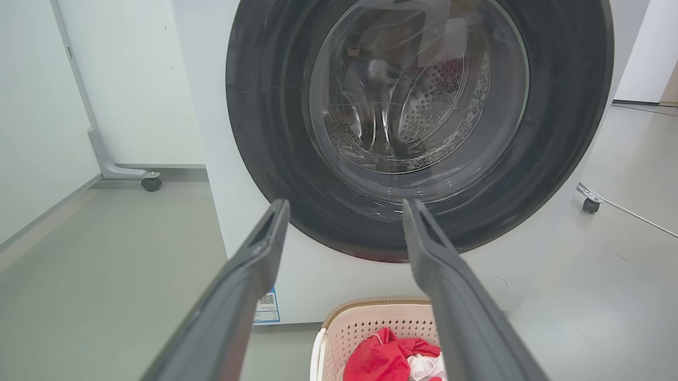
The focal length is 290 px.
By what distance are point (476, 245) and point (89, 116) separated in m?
1.430

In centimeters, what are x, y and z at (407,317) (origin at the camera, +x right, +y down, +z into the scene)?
(12.6, 23.2, 51.4)

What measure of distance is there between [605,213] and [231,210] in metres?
1.356

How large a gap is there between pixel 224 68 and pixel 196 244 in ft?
2.198

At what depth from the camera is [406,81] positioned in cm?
41.0

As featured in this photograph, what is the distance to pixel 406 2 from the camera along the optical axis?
1.093 feet

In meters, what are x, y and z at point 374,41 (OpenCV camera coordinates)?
(0.046, -0.191, 0.371)

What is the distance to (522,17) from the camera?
0.333 m

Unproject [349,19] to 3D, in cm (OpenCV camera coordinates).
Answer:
(1.2, -19.8, 33.4)

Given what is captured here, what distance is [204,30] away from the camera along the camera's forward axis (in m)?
0.336

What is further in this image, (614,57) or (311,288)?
(311,288)

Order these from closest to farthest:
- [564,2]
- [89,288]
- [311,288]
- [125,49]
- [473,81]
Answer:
[564,2] → [473,81] → [311,288] → [89,288] → [125,49]

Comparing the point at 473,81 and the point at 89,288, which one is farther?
the point at 89,288

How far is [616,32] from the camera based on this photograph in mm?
348

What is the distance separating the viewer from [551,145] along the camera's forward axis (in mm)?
406

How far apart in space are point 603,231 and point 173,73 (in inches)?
65.05

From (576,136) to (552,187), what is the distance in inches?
3.20

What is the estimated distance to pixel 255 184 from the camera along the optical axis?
0.433 m

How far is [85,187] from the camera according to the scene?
1136 mm

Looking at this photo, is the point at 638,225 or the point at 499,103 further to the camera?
the point at 638,225

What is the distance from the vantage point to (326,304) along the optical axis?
0.577 meters

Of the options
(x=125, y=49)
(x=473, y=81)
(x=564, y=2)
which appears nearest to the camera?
(x=564, y=2)

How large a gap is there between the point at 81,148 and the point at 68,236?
0.417m
